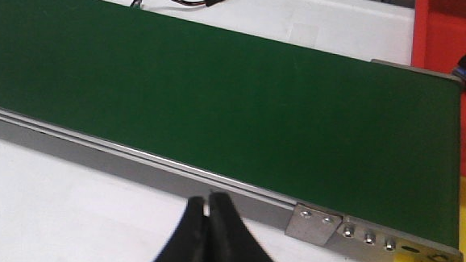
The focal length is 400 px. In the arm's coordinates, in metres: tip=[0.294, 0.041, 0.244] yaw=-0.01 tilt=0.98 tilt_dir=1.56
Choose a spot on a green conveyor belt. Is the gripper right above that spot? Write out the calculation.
Green conveyor belt: at (354, 137)
Going straight down, the gripper lands: below the image
Gap right in the image ≈ 0.112 m
Gap up in the image ≈ 0.129 m
Image right, in the arm's axes = (cos(yaw), sin(yaw)) = (cos(-0.01), sin(-0.01)) = (1.000, -0.010)
Image up, in the arm's axes = (-sin(yaw), cos(yaw)) = (0.010, 1.000)
Move = gap right × image right + gap up × image up = 0.112 × (1.000, -0.010) + 0.129 × (0.010, 1.000) = (0.113, 0.128) m
New position = tip + move = (0.294, 0.041) + (0.113, 0.128) = (0.407, 0.169) m
Distance to move = √(0.113² + 0.128²) = 0.171 m
Lined up (within 0.02 m)? 0.171 ≥ 0.02, so no
